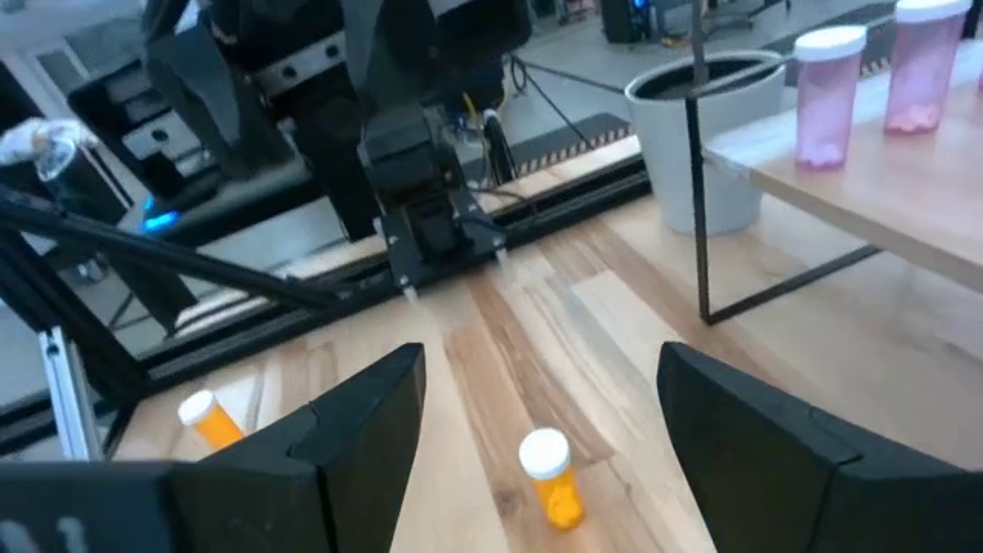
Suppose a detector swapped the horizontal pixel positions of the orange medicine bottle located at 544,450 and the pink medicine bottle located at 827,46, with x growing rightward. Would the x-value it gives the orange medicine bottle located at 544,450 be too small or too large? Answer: Too large
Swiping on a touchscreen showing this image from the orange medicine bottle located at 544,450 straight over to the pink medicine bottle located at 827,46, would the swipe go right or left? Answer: Right
